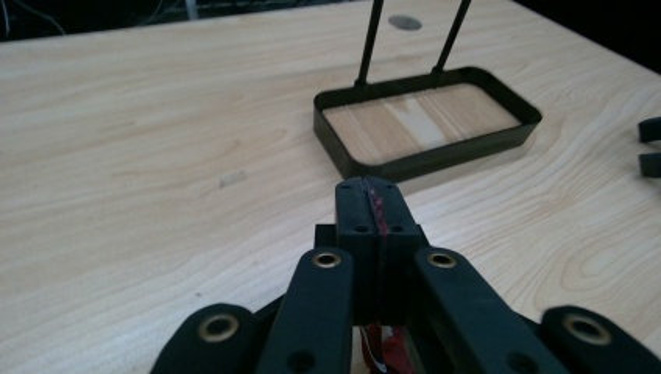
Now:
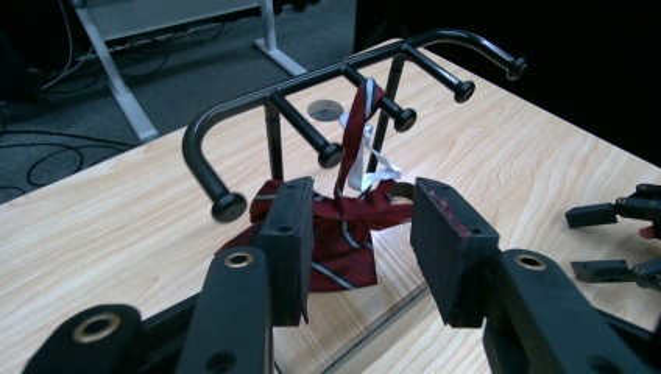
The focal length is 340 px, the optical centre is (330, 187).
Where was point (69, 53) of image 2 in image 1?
[157, 2]
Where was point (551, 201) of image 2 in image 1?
[623, 120]
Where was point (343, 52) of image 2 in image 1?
hidden
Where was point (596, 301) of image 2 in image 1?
out of view
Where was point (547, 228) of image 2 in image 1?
[616, 137]
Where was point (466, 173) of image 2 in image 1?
[537, 86]
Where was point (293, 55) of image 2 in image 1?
hidden
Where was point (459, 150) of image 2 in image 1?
[531, 70]
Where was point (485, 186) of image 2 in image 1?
[554, 98]
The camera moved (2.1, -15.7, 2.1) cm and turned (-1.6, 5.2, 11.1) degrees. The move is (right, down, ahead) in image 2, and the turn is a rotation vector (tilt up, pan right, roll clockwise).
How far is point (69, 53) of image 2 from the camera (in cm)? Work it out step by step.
In image 1: (157, 2)
Lens distortion: small
With the camera's turn undone = (157, 2) rotated by (1.6, -5.2, -11.1) degrees = (77, 21)
Parallax in y = 21 - 53 = -32 px
Pixels from centre = 21 - 187 = -166 px
Depth = (focal length · move down - pixels from centre · move ahead) / parallax = (340 · (-15.7) - (-166) · 2.1) / (-32) = (-5338 - (-348.6)) / (-32) = -4989.4 / (-32) = 155.9 cm
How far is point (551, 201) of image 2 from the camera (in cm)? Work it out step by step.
In image 1: (623, 120)
Lens distortion: small
With the camera's turn undone = (623, 120) rotated by (1.6, -5.2, -11.1) degrees = (558, 66)
Parallax in y = 66 - 201 = -135 px
Pixels from centre = 66 - 187 = -121 px
Depth = (focal length · move down - pixels from centre · move ahead) / parallax = (340 · (-15.7) - (-121) · 2.1) / (-135) = (-5338 - (-254.1)) / (-135) = -5083.9 / (-135) = 37.7 cm
